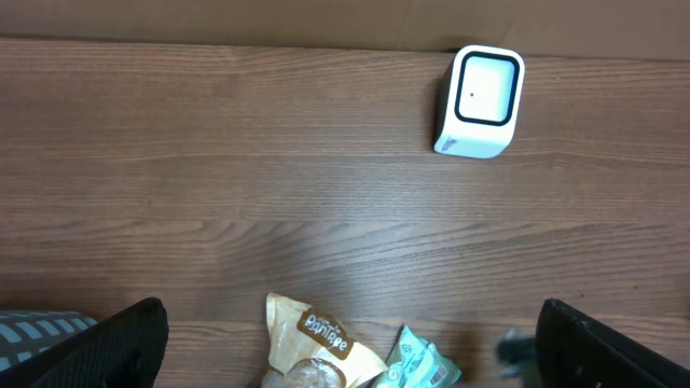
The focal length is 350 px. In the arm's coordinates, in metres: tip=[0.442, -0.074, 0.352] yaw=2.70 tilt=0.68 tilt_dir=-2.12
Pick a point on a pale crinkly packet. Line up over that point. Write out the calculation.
Pale crinkly packet: at (319, 359)
Spot straight below the gripper: (320, 283)
Error right in the image: about 0.000 m
Error up in the image: about -0.080 m
Image right, in the arm's axes = (cos(yaw), sin(yaw)) = (cos(2.70), sin(2.70)) = (-0.904, 0.427)
Image up, in the arm's axes = (-sin(yaw), cos(yaw)) = (-0.427, -0.904)
Move = error right * image right + error up * image up = 0.000 * (-0.904, 0.427) + (-0.080) * (-0.427, -0.904) = (0.034, 0.072) m
New position = tip + move = (0.442, -0.074) + (0.034, 0.072) = (0.476, -0.002) m
Distance to move = sqrt(0.034^2 + 0.072^2) = 0.080 m
Lined up to begin with (within 0.02 m)? 0.080 >= 0.02, so no
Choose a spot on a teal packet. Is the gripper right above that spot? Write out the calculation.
Teal packet: at (421, 370)
Spot straight below the gripper: (320, 283)
Error right in the image: about 0.119 m
Error up in the image: about -0.097 m
Image right, in the arm's axes = (cos(yaw), sin(yaw)) = (cos(2.70), sin(2.70)) = (-0.904, 0.427)
Image up, in the arm's axes = (-sin(yaw), cos(yaw)) = (-0.427, -0.904)
Move = error right * image right + error up * image up = 0.119 * (-0.904, 0.427) + (-0.097) * (-0.427, -0.904) = (-0.066, 0.139) m
New position = tip + move = (0.442, -0.074) + (-0.066, 0.139) = (0.376, 0.065) m
Distance to move = sqrt((-0.066)^2 + 0.139^2) = 0.154 m
Lined up (within 0.02 m)? 0.154 >= 0.02, so no
